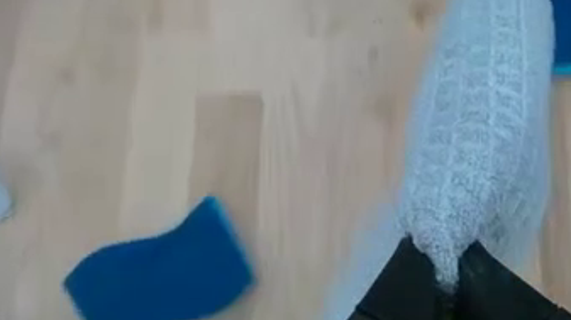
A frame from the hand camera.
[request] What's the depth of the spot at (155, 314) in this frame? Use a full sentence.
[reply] The spot at (155, 314) lies at roughly 0.356 meters from the camera.
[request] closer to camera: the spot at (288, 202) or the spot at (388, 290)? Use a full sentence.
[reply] Looking at the spot at (288, 202) and the spot at (388, 290), the camera sits closer to the spot at (388, 290).
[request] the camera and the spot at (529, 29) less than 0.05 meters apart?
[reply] no
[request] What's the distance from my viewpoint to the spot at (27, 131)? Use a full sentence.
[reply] The spot at (27, 131) appears at a camera distance of 0.425 meters.
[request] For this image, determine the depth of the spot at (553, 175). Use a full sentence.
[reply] The estimated depth of the spot at (553, 175) from the camera is 0.353 meters.
